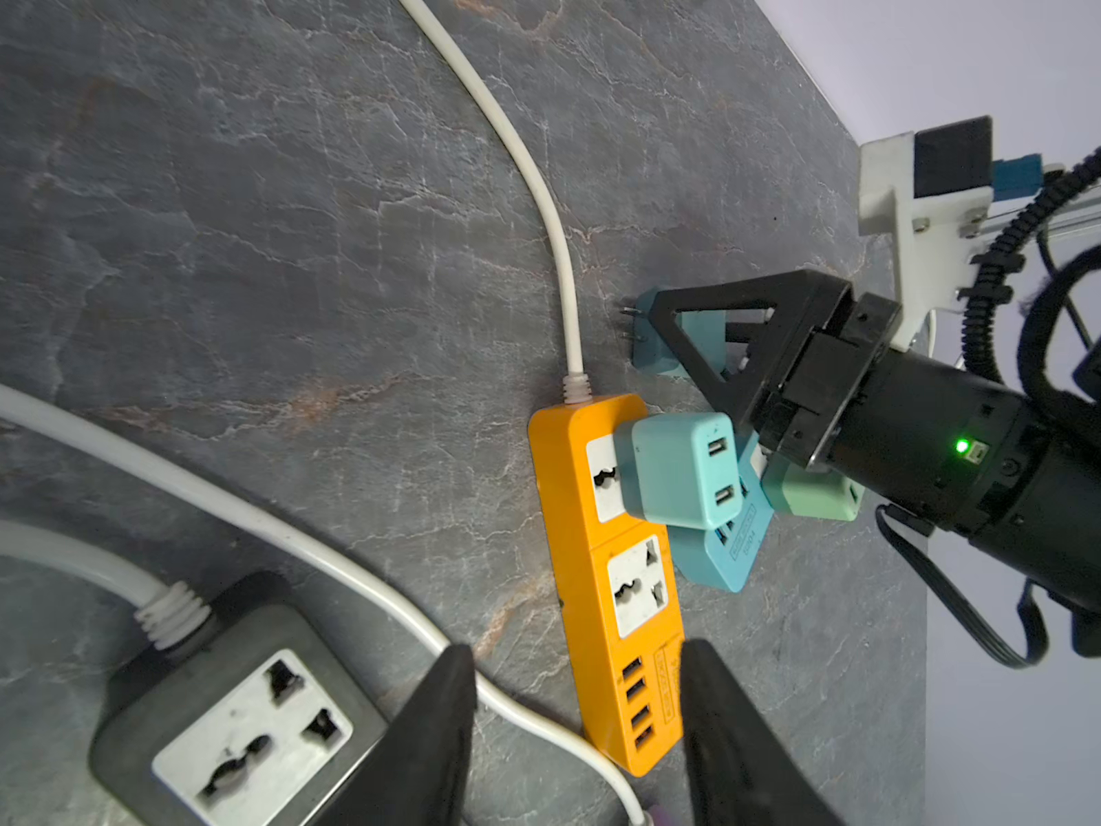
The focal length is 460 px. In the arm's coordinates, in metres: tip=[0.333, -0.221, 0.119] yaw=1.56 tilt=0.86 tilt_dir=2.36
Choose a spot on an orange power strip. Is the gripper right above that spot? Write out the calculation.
Orange power strip: at (575, 565)
Where the gripper would land: (387, 576)
Offset right in the picture: about 0.074 m
Offset up in the picture: about -0.002 m
Picture right, in the arm's axes = (cos(yaw), sin(yaw)) = (cos(1.56), sin(1.56)) = (0.011, 1.000)
Picture up, in the arm's axes = (-sin(yaw), cos(yaw)) = (-1.000, 0.011)
Move = offset right * picture right + offset up * picture up = 0.074 * (0.011, 1.000) + (-0.002) * (-1.000, 0.011) = (0.003, 0.074) m
New position = tip + move = (0.333, -0.221) + (0.003, 0.074) = (0.336, -0.147) m
Length of the move = sqrt(0.003^2 + 0.074^2) = 0.074 m
Lined up (within 0.02 m)? 0.074 >= 0.02, so no
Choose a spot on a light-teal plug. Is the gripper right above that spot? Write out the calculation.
Light-teal plug: at (676, 469)
Where the gripper would land: (387, 576)
Offset right in the picture: about 0.084 m
Offset up in the picture: about 0.038 m
Picture right, in the arm's axes = (cos(yaw), sin(yaw)) = (cos(1.56), sin(1.56)) = (0.011, 1.000)
Picture up, in the arm's axes = (-sin(yaw), cos(yaw)) = (-1.000, 0.011)
Move = offset right * picture right + offset up * picture up = 0.084 * (0.011, 1.000) + 0.038 * (-1.000, 0.011) = (-0.037, 0.084) m
New position = tip + move = (0.333, -0.221) + (-0.037, 0.084) = (0.296, -0.137) m
Length of the move = sqrt((-0.037)^2 + 0.084^2) = 0.092 m
Lined up (within 0.02 m)? 0.092 >= 0.02, so no
